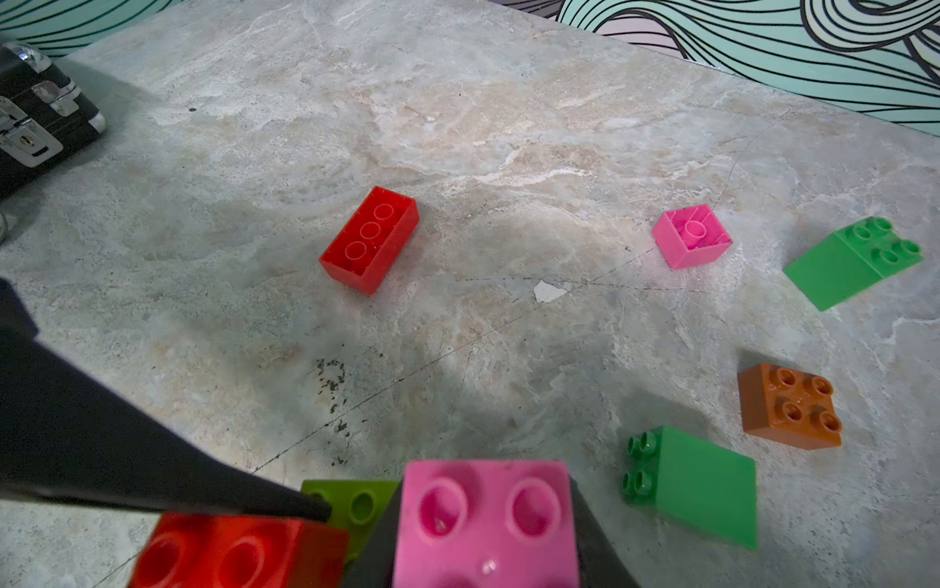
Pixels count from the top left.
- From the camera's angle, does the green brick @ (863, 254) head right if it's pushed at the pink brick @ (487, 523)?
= no
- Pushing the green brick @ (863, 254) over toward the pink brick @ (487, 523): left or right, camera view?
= left
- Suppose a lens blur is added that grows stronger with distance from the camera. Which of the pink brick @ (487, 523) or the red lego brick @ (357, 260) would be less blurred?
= the pink brick
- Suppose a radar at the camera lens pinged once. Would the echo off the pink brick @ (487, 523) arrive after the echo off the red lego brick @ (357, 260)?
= no
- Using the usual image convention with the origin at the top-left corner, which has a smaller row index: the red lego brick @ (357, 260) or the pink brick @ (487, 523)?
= the red lego brick
